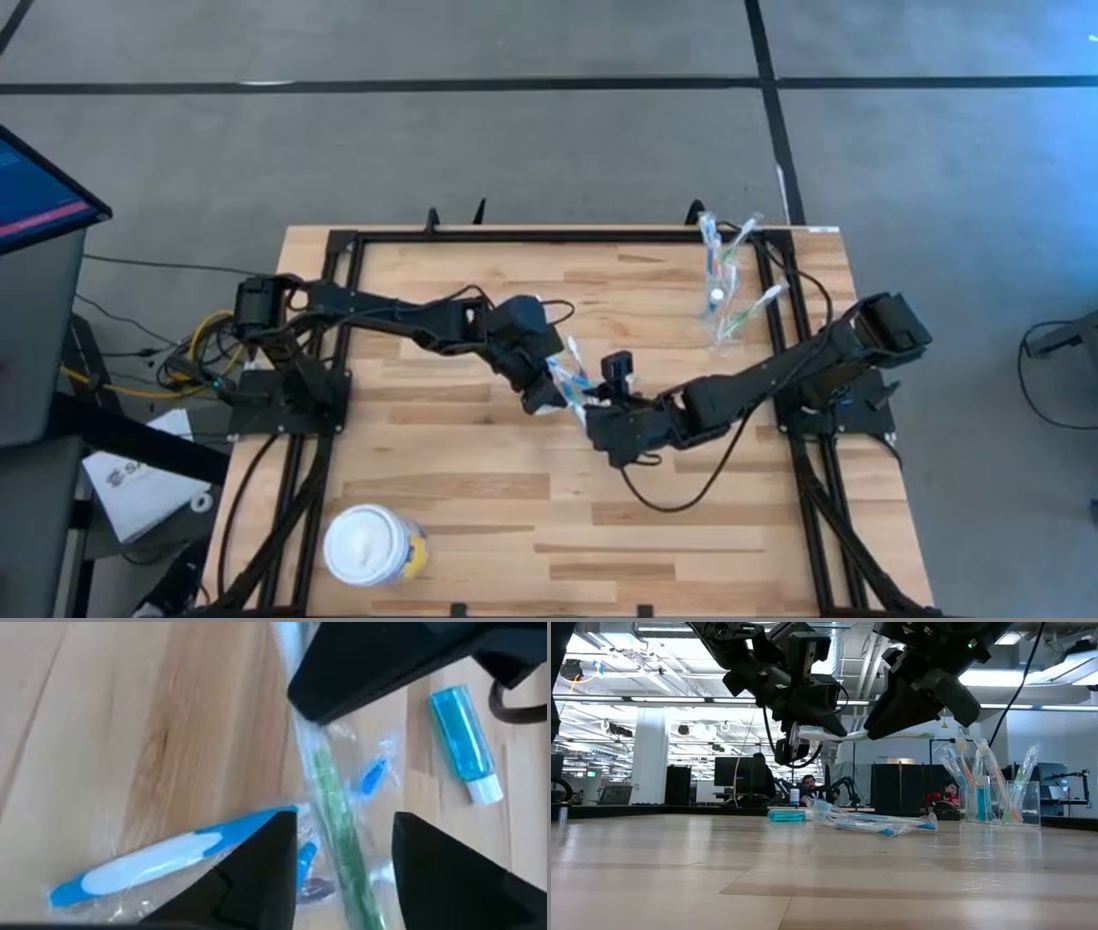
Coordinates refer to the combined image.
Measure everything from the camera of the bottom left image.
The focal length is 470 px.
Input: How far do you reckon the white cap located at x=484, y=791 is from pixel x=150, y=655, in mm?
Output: The distance is about 252 millimeters.
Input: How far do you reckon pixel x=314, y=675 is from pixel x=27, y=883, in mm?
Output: The distance is about 136 millimeters.
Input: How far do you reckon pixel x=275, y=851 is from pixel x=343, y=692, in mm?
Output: The distance is about 50 millimeters.
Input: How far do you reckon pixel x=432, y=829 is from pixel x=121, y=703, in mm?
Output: The distance is about 162 millimeters.
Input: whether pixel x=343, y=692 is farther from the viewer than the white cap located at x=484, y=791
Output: no
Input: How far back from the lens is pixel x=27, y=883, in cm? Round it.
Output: Its depth is about 18 centimeters.
